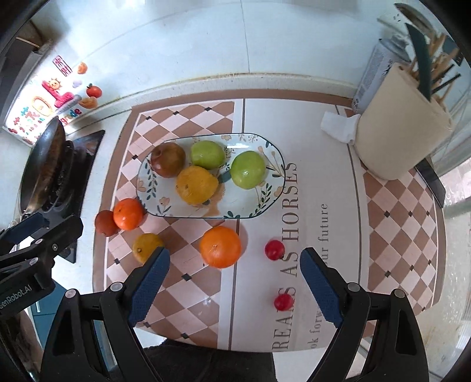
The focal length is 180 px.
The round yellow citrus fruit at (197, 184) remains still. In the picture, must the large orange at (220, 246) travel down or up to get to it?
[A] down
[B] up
[B]

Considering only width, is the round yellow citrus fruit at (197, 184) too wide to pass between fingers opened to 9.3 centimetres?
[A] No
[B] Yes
[A]

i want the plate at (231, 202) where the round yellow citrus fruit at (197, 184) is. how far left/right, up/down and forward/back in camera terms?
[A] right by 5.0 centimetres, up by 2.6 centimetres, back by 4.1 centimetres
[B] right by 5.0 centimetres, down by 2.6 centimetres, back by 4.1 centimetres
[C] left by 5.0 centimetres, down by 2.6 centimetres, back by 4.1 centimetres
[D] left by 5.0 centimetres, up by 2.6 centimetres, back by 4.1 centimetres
[D]

